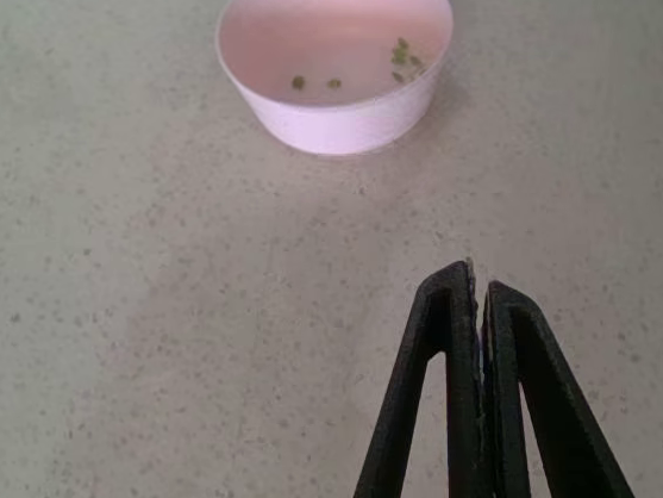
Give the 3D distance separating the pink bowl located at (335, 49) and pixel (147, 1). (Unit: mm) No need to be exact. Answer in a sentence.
They're about 138 millimeters apart.
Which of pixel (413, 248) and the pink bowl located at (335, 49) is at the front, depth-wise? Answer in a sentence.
That's pixel (413, 248).
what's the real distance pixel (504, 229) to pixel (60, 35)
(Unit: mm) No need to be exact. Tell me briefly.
Somewhere around 307 millimeters.
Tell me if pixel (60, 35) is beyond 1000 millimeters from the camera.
No
